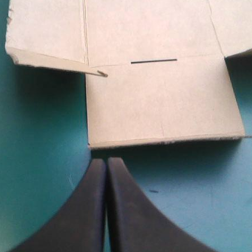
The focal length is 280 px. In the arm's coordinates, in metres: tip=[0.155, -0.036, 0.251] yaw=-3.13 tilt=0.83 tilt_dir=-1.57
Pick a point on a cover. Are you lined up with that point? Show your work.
Cover: at (163, 103)
Where the gripper would land if it went straight down: (105, 218)
Gap right in the picture ~ 0.073 m
Gap up in the picture ~ 0.128 m
Picture right, in the arm's axes = (cos(yaw), sin(yaw)) = (cos(-3.13), sin(-3.13)) = (-1.000, -0.012)
Picture up, in the arm's axes = (-sin(yaw), cos(yaw)) = (0.012, -1.000)
Move = gap right * picture right + gap up * picture up = 0.073 * (-1.000, -0.012) + 0.128 * (0.012, -1.000) = (-0.071, -0.129) m
Target = tip + move = (0.155, -0.036) + (-0.071, -0.129) = (0.084, -0.165) m
Length of the move = sqrt((-0.071)**2 + (-0.129)**2) = 0.147 m
Lined up (within 0.02 m)? 0.147 >= 0.02, so no
